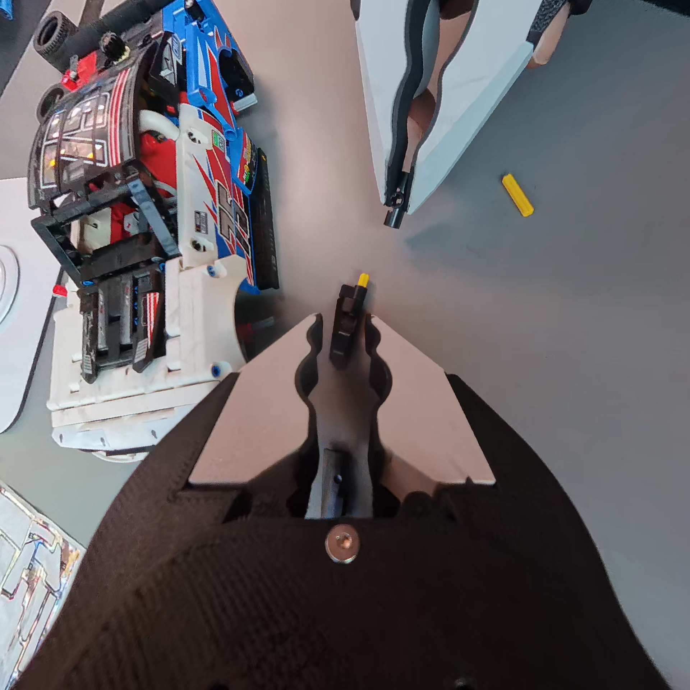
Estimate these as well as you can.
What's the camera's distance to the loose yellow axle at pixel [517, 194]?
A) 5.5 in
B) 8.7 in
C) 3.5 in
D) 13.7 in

A

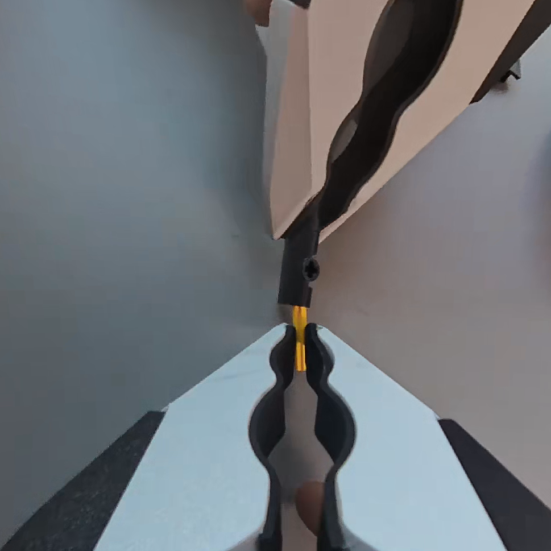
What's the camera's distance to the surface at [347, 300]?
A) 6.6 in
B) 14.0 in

A

